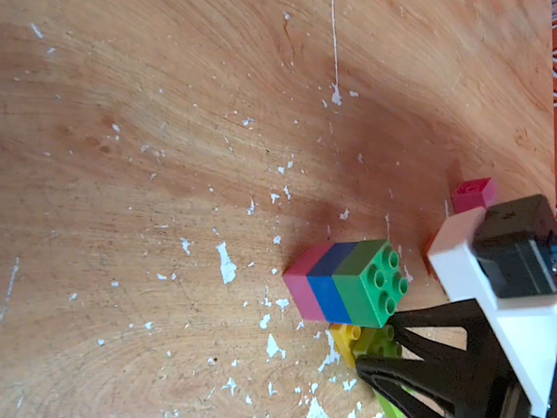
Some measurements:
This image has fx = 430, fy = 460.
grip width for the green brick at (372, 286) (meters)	0.03
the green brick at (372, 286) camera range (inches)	8
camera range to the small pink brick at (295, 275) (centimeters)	24
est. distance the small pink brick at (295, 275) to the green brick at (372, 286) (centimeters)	5
